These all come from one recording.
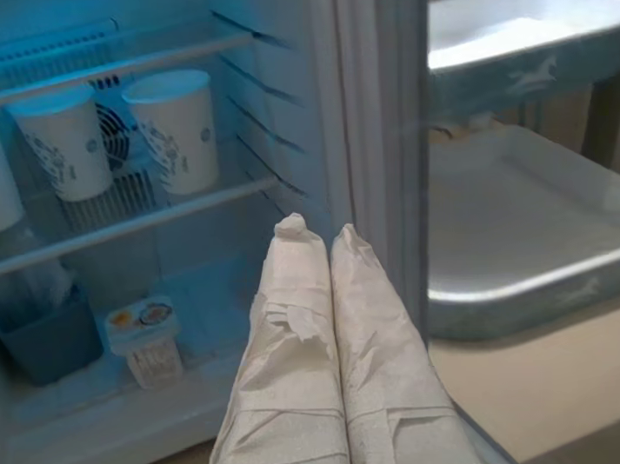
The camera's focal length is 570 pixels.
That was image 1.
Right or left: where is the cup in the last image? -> Left
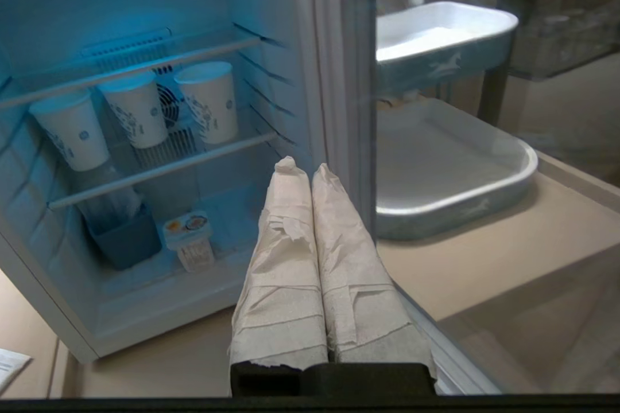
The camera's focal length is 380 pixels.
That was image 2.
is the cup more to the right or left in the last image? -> Left
